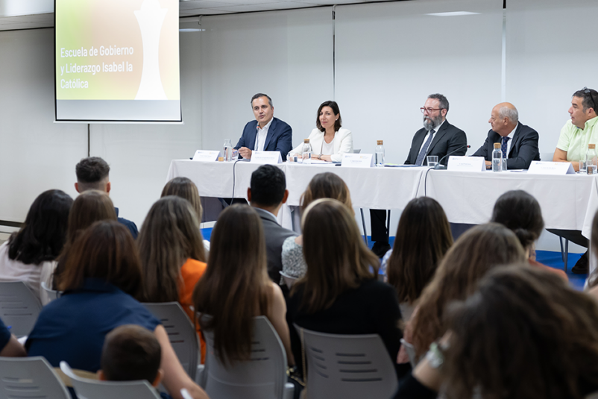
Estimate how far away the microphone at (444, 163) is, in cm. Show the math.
Edge pixels: (435, 166), (466, 151)
Physical size across the line of sight ≈ 28.0 cm
Size in the image = √((466 - 435)² + (166 - 151)²) = 34 px
Focal length ≈ 720 px
Distance from the camera = focal length · physical size / size in the image = 720 · 28.0 / 34 = 592.9 cm
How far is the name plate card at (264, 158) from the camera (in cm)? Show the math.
Edge pixels: (250, 156), (282, 158)
Physical size across the line of sight ≈ 25.5 cm
Size in the image = √((282 - 250)² + (158 - 156)²) = 32 px
Distance from the camera = focal length · physical size / size in the image = 720 · 25.5 / 32 = 573.8 cm
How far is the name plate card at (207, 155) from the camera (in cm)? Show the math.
Edge pixels: (193, 155), (218, 156)
Physical size across the line of sight ≈ 21.0 cm
Size in the image = √((218 - 193)² + (156 - 155)²) = 25 px
Distance from the camera = focal length · physical size / size in the image = 720 · 21.0 / 25 = 604.8 cm
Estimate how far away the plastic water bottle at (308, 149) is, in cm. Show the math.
Edge pixels: (307, 138), (307, 159)
Physical size across the line of sight ≈ 17.7 cm
Size in the image = 159 - 138 = 21 px
Distance from the camera = focal length · physical size / size in the image = 720 · 17.7 / 21 = 606.9 cm
